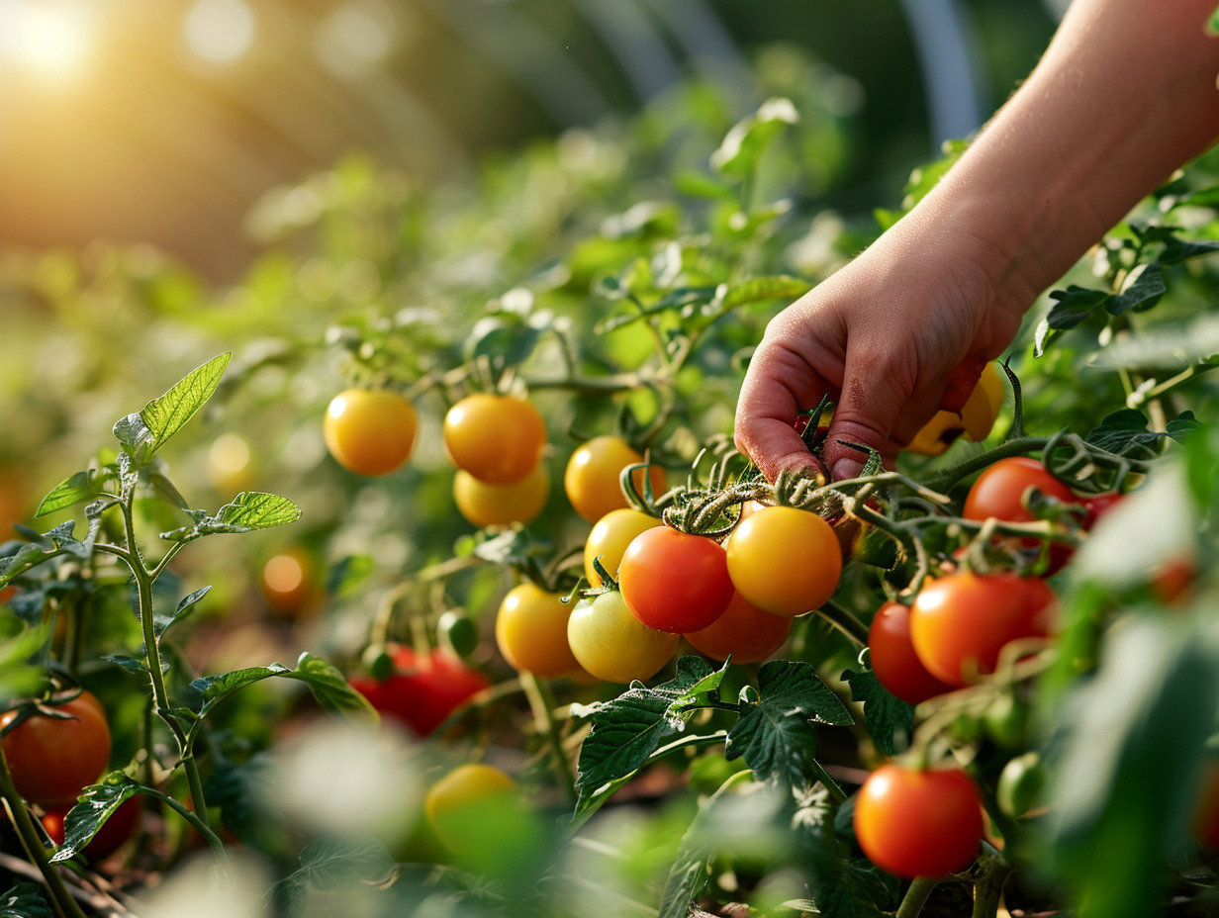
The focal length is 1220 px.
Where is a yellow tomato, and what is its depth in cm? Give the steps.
Pixel: (605, 476)
Endpoints: (566, 491), (658, 466)
Span in pixels = √((658 − 566)² + (491 − 466)²) = 95 px
Real span ≈ 3.5 cm
Depth = focal length × real span ÷ span in pixels = 1220 × 3.5 ÷ 95 = 44.9 cm
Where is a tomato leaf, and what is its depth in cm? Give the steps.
Pixel: (304, 671)
Endpoints: (192, 683), (367, 700)
Span in pixels = √((367 − 192)² + (700 − 683)²) = 176 px
Real span ≈ 5.7 cm
Depth = focal length × real span ÷ span in pixels = 1220 × 5.7 ÷ 176 = 39.5 cm
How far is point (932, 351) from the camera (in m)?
0.383
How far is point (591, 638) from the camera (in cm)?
37.1
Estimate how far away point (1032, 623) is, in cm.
28.6
